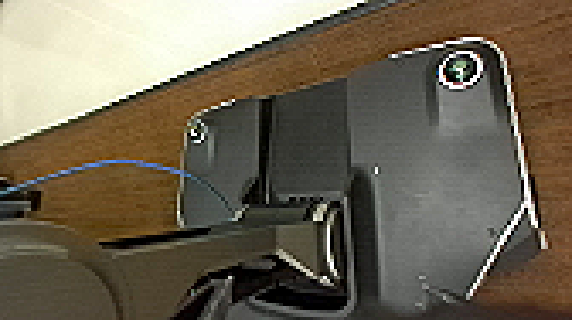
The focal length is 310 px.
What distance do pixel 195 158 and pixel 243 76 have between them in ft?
0.946

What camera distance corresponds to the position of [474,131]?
42.5 cm

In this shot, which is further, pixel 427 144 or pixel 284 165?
pixel 284 165

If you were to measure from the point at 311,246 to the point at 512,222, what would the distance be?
0.827 feet

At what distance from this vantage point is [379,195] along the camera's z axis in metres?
0.471

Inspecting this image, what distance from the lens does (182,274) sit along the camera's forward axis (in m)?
0.240

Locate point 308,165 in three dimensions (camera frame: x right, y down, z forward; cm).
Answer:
(4.4, 1.0, 58.9)

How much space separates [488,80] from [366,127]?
178 mm

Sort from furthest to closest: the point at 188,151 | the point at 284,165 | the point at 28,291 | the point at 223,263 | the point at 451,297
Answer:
the point at 188,151 → the point at 284,165 → the point at 223,263 → the point at 28,291 → the point at 451,297

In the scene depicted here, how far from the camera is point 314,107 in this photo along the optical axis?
2.034ft

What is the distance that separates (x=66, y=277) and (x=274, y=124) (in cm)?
53.7

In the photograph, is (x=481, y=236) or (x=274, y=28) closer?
(x=481, y=236)

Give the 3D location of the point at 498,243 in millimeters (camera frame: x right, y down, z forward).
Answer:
(269, 106, 387)

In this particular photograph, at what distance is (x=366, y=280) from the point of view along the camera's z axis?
1.490ft

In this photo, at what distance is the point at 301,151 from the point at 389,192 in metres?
0.202

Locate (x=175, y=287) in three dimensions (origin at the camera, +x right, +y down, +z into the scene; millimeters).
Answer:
(-83, 97, 233)

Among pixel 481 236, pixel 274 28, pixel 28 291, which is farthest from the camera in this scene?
pixel 274 28

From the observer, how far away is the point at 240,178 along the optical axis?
2.074 ft

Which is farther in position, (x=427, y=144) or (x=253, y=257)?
(x=427, y=144)

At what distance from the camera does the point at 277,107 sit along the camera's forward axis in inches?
26.49

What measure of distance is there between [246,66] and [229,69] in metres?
0.086

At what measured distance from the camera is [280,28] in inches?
34.80

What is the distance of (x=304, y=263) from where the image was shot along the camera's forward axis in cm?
38.8
